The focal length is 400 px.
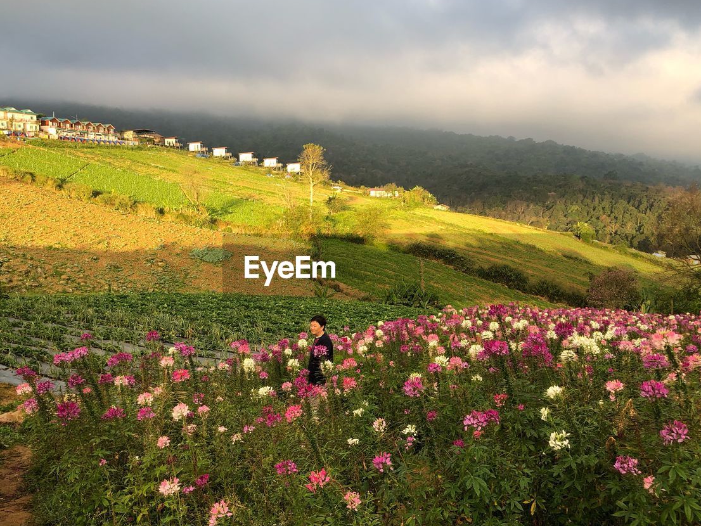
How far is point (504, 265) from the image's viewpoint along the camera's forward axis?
1938 inches

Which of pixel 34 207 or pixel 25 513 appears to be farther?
pixel 34 207

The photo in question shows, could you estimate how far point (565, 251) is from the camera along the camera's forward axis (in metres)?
66.1

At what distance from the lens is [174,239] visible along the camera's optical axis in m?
31.5

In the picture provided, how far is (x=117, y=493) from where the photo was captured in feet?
11.5

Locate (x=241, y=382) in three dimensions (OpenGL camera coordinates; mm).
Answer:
(-1391, -1531, -5029)

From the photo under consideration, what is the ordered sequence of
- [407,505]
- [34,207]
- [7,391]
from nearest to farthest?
[407,505] → [7,391] → [34,207]

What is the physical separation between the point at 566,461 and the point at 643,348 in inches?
77.3

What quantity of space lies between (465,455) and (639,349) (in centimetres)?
280

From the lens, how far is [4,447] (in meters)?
5.48

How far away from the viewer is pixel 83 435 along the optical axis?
3893 mm

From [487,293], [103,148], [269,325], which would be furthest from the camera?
[103,148]

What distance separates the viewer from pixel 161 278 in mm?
23220

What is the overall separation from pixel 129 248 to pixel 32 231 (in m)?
6.25

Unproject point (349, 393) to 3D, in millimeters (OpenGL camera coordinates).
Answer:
(-11, -1437, -4349)

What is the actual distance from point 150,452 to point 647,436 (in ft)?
12.8

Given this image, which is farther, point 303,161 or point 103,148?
point 103,148

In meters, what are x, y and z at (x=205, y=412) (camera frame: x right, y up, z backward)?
(-1.38, -1.42, -3.72)

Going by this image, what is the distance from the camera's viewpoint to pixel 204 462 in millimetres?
3247

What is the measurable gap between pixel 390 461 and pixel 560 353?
230 cm

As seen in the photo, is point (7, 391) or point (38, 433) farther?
point (7, 391)

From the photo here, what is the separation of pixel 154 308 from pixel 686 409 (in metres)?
15.7

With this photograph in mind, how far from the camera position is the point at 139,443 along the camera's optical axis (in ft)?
12.8
